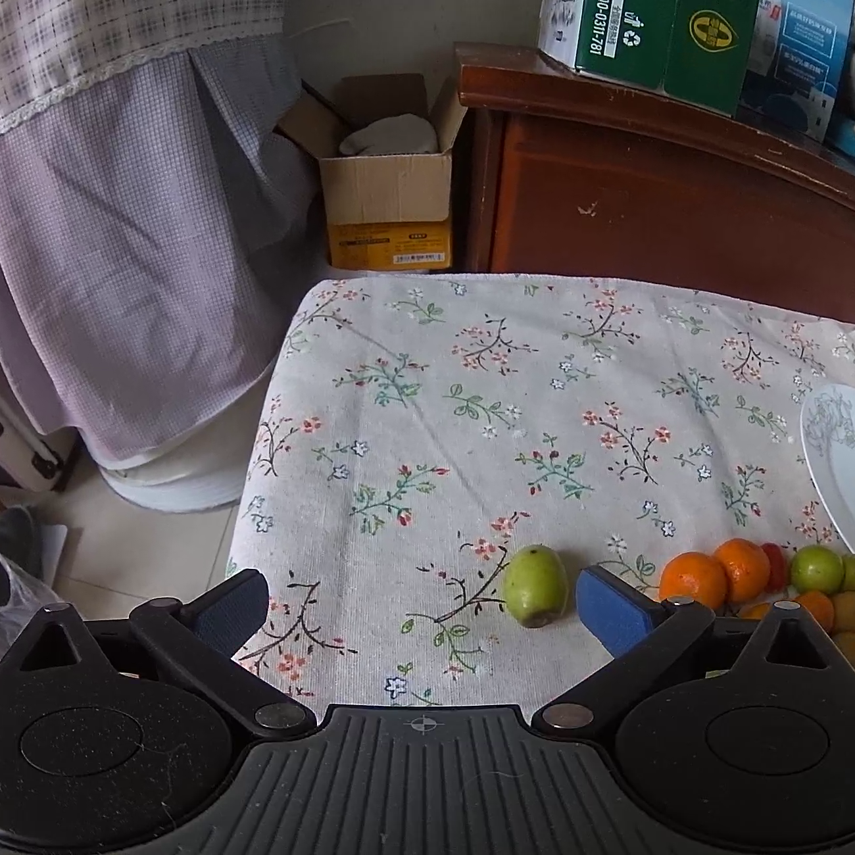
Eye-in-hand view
Operator: If the dark wooden cabinet at (688, 197) were picked up and set down at the cardboard box at (389, 191), which way would it have moved across the image: left or right?
Robot: left
Operator: Seen from the wrist camera, is moving the lone green fruit at (535, 584) toward the dark wooden cabinet at (688, 197) a move to the right or to the left?
Robot: right
Operator: does moving the lone green fruit at (535, 584) to the cardboard box at (389, 191) mean bringing it closer to the camera or farther from the camera?
Robot: farther
Operator: Quick check: is the lone green fruit at (535, 584) less than 6 cm wide?
Robot: yes
Operator: What depth direction, closer to the camera or farther from it, takes the dark wooden cabinet at (688, 197) to the lone green fruit at (535, 584)?
Robot: closer
